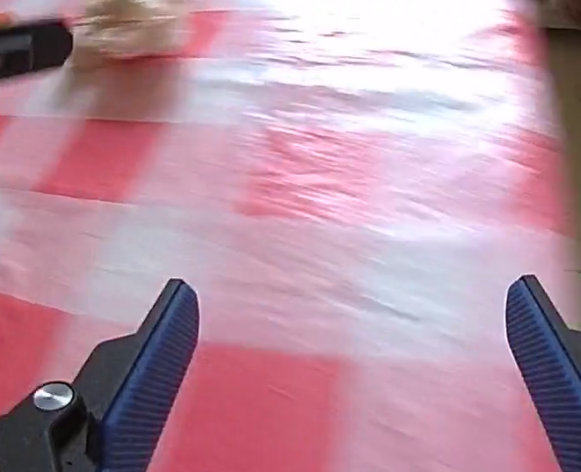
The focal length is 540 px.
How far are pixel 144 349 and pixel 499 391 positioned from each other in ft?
0.37

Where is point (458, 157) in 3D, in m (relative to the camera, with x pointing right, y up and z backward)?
(0.072, 0.033, -0.223)

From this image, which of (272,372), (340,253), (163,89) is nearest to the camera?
(272,372)

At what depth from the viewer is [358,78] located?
26.8cm

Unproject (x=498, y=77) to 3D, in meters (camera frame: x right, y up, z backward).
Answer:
(0.106, 0.079, -0.253)

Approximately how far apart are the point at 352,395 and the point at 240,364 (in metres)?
0.04

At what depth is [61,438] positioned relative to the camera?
2.97 inches

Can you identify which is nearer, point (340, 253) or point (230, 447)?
point (230, 447)

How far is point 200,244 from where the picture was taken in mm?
214

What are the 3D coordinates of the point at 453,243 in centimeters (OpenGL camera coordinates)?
(6.1, -0.3, -19.7)

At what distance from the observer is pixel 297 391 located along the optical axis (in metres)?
0.17

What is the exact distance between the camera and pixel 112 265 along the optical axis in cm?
21.3

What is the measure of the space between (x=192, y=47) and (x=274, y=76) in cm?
6.5

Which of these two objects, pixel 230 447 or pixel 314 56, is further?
pixel 314 56

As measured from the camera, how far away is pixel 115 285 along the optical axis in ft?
0.68

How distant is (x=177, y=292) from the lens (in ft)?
0.38

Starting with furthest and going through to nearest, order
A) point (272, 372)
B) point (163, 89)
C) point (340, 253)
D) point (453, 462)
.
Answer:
point (163, 89)
point (340, 253)
point (272, 372)
point (453, 462)

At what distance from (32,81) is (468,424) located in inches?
12.25

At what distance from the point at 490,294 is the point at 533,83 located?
13.0 cm

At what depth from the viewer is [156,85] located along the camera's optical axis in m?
0.29

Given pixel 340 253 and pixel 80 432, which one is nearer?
pixel 80 432

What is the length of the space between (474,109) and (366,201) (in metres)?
0.08

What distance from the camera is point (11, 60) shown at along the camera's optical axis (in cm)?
14.1
